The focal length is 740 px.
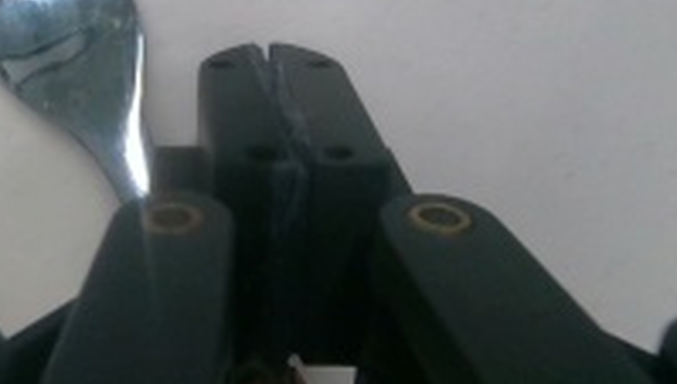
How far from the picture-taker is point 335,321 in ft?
0.290

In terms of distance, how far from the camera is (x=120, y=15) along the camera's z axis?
105 millimetres

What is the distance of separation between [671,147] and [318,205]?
0.223ft

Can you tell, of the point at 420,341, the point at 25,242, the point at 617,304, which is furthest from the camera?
the point at 617,304

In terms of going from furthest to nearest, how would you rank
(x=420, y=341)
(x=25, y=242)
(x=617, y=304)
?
(x=617, y=304), (x=25, y=242), (x=420, y=341)

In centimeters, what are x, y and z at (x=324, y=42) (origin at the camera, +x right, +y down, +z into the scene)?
(-0.2, -2.3, 11.3)

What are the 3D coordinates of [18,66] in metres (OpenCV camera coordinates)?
(-0.046, -0.018, 0.101)

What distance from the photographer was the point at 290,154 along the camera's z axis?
0.084 metres

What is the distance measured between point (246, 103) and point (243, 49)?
2.1 cm

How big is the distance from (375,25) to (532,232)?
0.130ft

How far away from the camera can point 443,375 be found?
0.068 metres

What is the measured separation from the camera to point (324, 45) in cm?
11.3

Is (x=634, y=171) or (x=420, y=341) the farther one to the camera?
(x=634, y=171)

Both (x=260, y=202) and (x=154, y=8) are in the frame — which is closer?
(x=260, y=202)

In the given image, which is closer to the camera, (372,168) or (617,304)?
(372,168)

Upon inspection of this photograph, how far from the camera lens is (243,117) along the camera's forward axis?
0.088 metres

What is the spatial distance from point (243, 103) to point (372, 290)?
0.027 meters

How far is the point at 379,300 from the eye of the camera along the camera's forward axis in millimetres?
84

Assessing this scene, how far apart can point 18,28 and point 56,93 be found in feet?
0.036

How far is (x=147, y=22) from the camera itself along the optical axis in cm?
10.7

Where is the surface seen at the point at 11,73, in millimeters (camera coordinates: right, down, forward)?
(-47, -17, 101)

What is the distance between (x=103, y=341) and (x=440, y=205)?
0.135ft

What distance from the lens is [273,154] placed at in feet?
0.274
